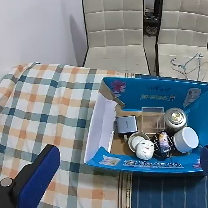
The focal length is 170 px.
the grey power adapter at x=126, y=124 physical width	5.6 cm
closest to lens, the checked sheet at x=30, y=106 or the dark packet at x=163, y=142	the dark packet
